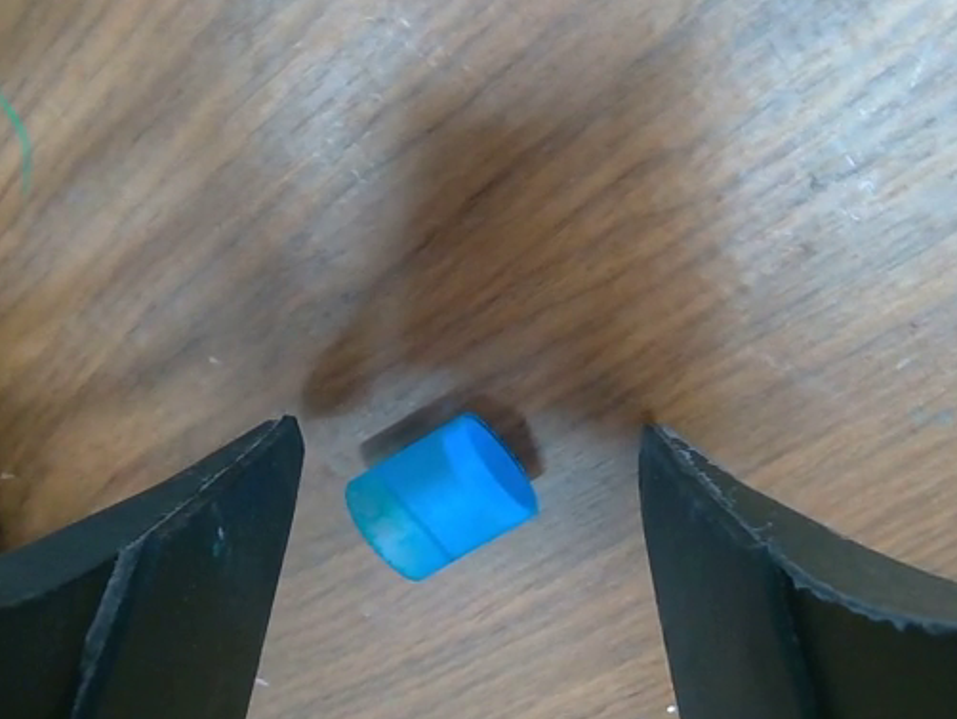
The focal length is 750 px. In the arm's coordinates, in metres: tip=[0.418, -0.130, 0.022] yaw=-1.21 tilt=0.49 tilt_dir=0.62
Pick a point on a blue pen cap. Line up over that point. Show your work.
Blue pen cap: at (447, 494)
Where the gripper would land: (466, 437)
Error right in the picture ~ -0.002 m
Error up in the picture ~ -0.008 m
Picture right, in the arm's axes = (cos(yaw), sin(yaw)) = (cos(-1.21), sin(-1.21)) = (0.353, -0.936)
Picture up, in the arm's axes = (-sin(yaw), cos(yaw)) = (0.936, 0.353)
Move = error right * picture right + error up * picture up = -0.002 * (0.353, -0.936) + (-0.008) * (0.936, 0.353) = (-0.008, -0.001) m
New position = tip + move = (0.418, -0.130) + (-0.008, -0.001) = (0.410, -0.131) m
Distance to move = sqrt((-0.008)**2 + (-0.001)**2) = 0.008 m
Lined up to begin with (within 0.02 m)? 0.008 < 0.02, so yes
